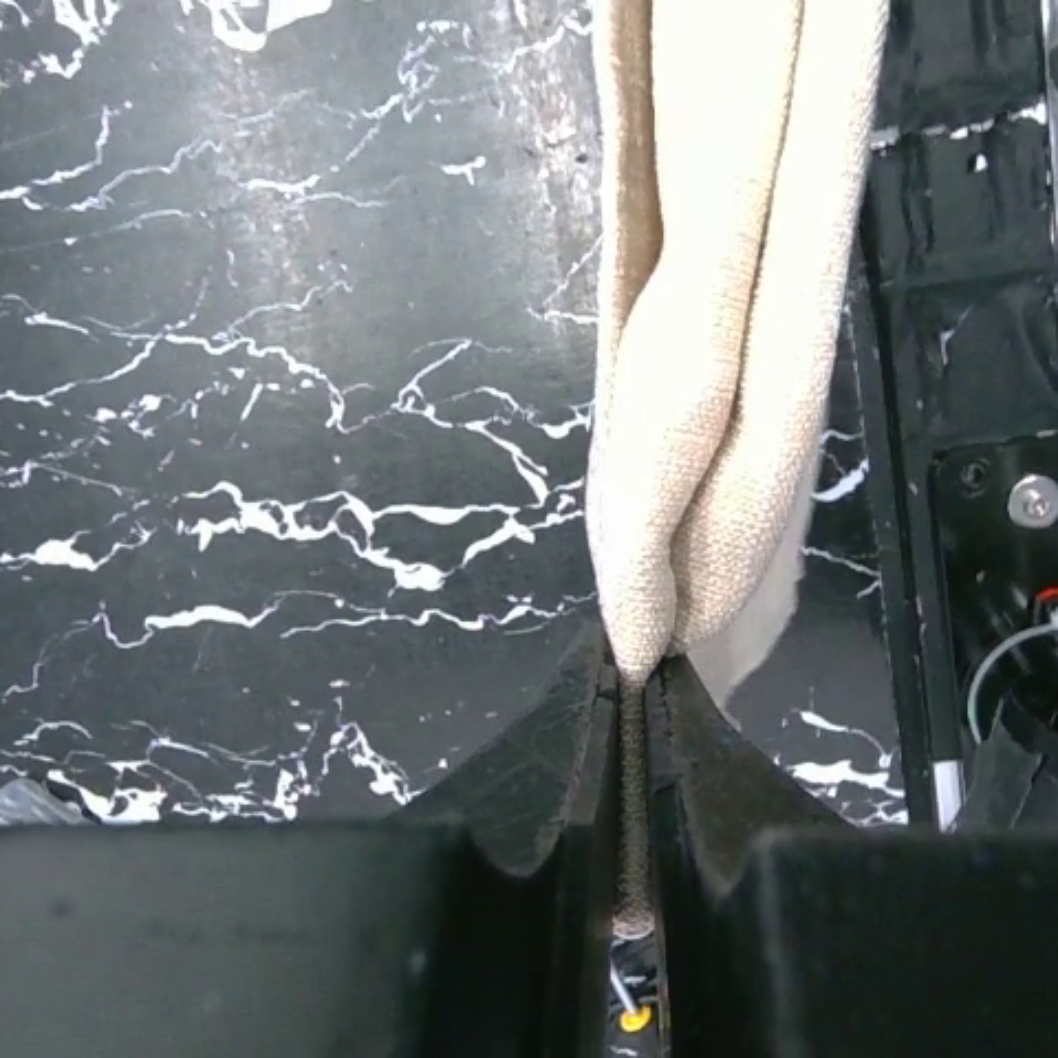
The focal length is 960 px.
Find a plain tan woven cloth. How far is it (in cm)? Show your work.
Pixel: (737, 82)
Edges: (598, 344), (834, 348)
Size in the image = √((834 - 598)² + (348 - 344)²) = 236 px
True size ≈ 3.1 cm
Distance from the camera = focal length × true size / size in the image = 960 × 3.1 / 236 = 12.6 cm
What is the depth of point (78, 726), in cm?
43.5
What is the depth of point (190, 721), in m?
0.426
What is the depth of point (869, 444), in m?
0.357
